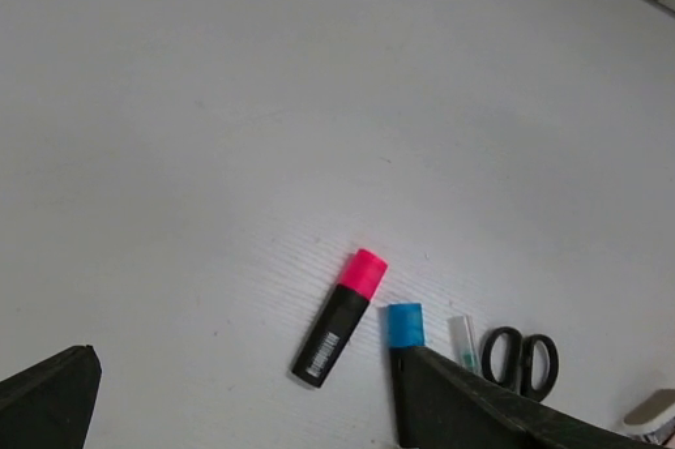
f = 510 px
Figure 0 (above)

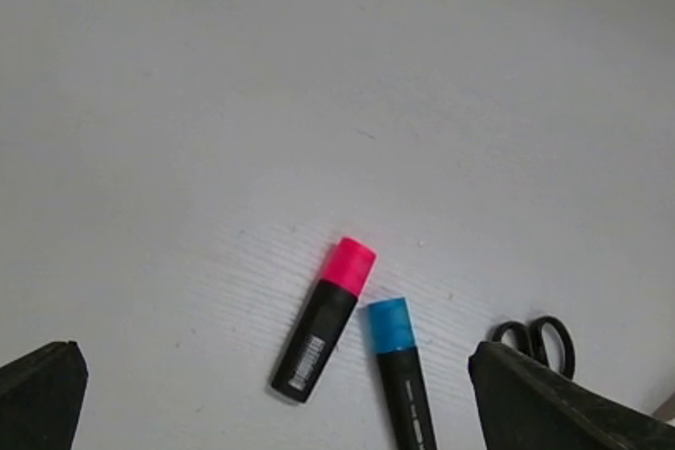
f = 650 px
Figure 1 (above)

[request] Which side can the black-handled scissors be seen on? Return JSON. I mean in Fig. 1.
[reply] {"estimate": "right"}
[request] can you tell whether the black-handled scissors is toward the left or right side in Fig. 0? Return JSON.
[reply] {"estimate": "right"}
